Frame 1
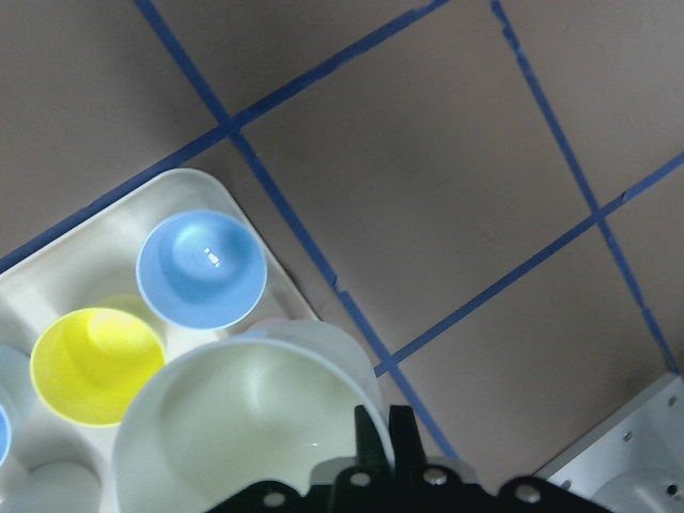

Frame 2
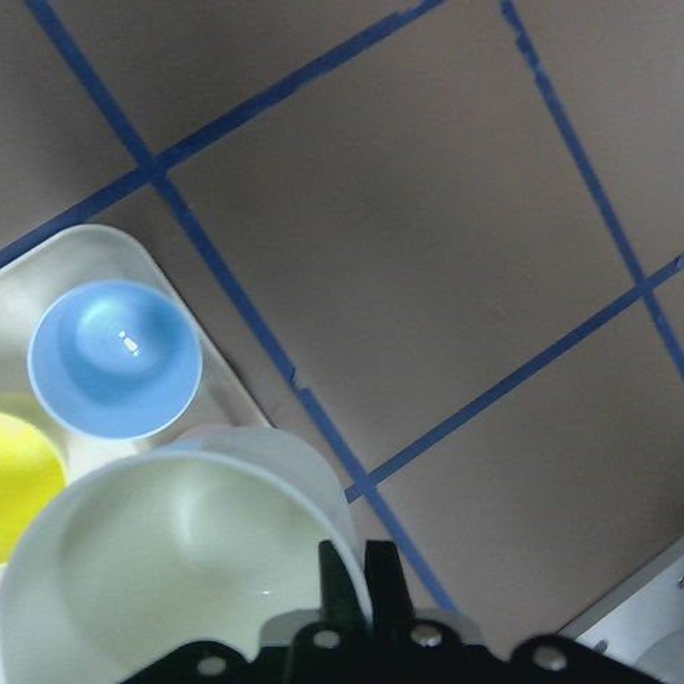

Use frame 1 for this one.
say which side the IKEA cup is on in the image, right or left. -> Left.
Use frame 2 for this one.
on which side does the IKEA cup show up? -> Left.
